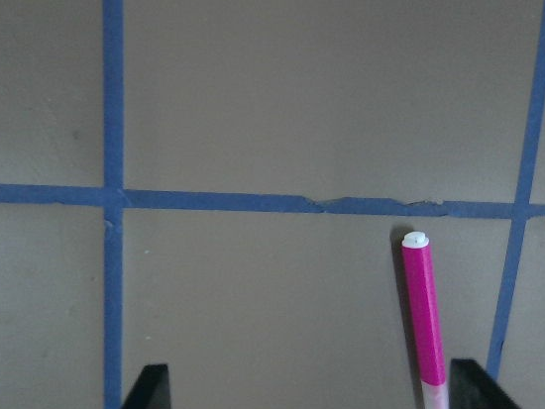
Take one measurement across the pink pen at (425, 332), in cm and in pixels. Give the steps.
Actual size ≈ 1.5 cm
Opposite edges: (414, 334), (440, 330)
Apparent size = √((440 - 414)² + (334 - 330)²) = 26 px
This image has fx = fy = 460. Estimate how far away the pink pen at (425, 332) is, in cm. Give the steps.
Distance = focal length × actual size / apparent size = 460 × 1.5 / 26 = 26.5 cm
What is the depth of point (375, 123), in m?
0.256
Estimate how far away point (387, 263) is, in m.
0.275
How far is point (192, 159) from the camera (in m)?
0.246
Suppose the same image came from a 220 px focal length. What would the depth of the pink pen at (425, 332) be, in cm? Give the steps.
Distance = focal length × actual size / apparent size = 220 × 1.5 / 26 = 12.7 cm
